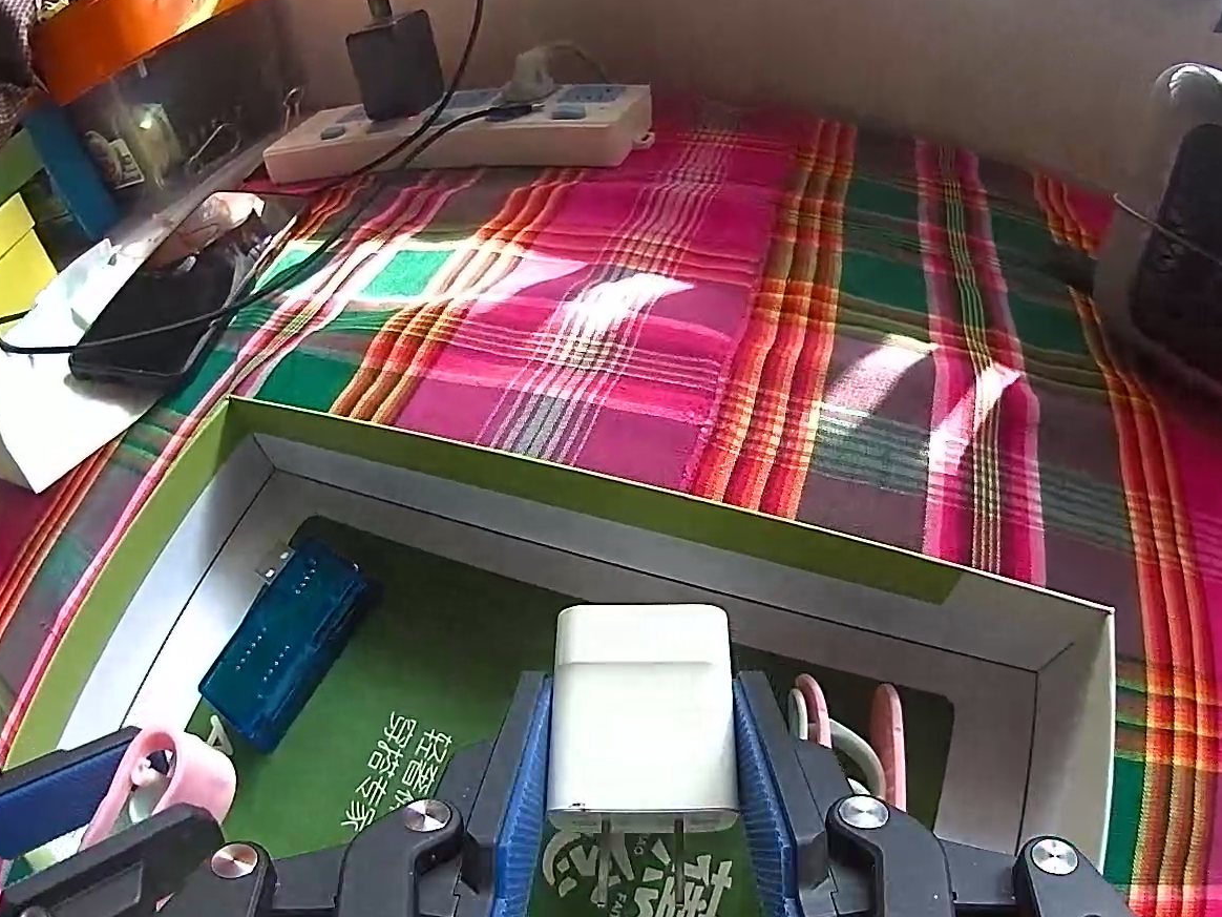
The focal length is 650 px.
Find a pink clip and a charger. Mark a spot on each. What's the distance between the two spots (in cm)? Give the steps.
Pink clip: at (886, 727), depth ≈ 12.1 cm
Charger: at (639, 665), depth ≈ 11.4 cm
Gap in the image plane ≈ 5.3 cm
Depth gap = 12.1 − 11.4 = 0.7 cm
Total distance = √(gap in the image plane² + depth gap²) = √(5.3² + 0.7²) = 5.3 cm
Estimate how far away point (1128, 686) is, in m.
0.14
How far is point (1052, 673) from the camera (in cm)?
12.8
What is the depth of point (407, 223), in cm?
28.1
